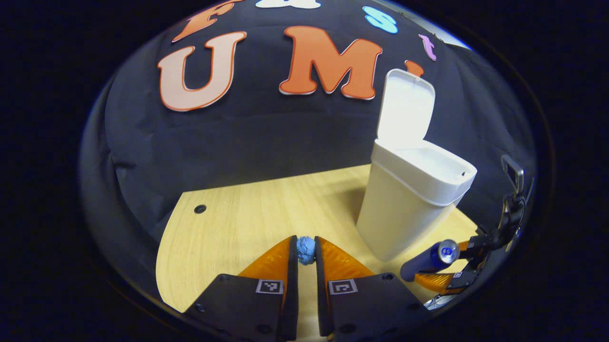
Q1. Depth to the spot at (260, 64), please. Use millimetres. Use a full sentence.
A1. The spot at (260, 64) lies at roughly 317 mm from the camera.

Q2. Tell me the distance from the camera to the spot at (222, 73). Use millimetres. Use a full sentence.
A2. The spot at (222, 73) lies at roughly 294 mm from the camera.

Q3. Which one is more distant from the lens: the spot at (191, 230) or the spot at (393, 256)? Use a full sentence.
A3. Measured from the camera, the farther of the spot at (191, 230) and the spot at (393, 256) is the spot at (191, 230).

